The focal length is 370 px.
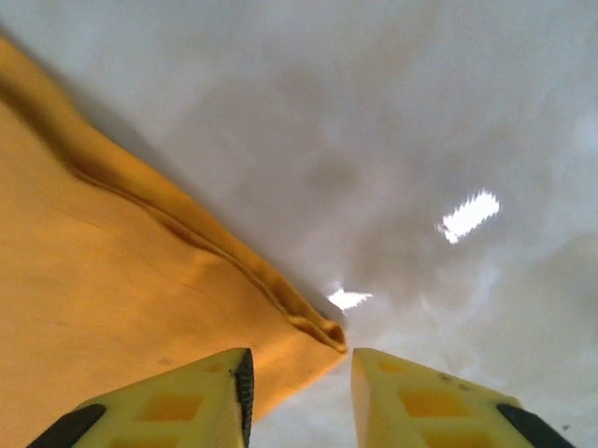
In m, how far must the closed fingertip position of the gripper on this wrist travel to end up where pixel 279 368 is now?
0.03

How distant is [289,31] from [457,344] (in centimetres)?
10.4

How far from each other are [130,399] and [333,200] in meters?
0.07

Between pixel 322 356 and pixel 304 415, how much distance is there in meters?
0.03

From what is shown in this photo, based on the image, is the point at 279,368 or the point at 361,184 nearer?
the point at 361,184

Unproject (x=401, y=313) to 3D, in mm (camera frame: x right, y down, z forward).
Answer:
(32, 26, 113)

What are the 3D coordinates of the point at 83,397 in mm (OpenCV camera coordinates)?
(-81, 63, 136)

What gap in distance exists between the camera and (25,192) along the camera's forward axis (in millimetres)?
107

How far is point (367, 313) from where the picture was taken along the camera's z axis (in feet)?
0.38

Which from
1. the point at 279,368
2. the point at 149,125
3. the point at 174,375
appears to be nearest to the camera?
the point at 174,375

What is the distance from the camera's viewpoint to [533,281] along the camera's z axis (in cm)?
10.6

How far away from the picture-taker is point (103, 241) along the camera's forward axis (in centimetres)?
11.2

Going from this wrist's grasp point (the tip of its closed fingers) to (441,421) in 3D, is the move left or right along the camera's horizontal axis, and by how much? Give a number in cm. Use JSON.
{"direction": "right", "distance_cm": 2.2}

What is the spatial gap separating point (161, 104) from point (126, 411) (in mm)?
74

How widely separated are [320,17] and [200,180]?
0.05 m

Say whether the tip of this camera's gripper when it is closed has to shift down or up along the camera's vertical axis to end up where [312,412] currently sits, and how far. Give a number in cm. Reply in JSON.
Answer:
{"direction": "down", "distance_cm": 3.0}

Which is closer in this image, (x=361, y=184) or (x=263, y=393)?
(x=361, y=184)

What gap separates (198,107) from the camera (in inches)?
3.83

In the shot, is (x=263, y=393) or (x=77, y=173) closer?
(x=77, y=173)

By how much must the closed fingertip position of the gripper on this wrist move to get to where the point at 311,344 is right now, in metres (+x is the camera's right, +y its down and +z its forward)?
(0.003, 0.002, 0.024)

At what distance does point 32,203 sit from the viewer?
0.11 metres

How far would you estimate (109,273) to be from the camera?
116mm

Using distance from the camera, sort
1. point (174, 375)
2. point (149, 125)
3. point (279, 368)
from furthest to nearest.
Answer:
point (279, 368) > point (149, 125) > point (174, 375)

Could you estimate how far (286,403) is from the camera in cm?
12.9

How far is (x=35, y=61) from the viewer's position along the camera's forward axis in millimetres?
97

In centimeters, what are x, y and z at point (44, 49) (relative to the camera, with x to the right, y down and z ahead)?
(-6.7, -4.7, 9.5)
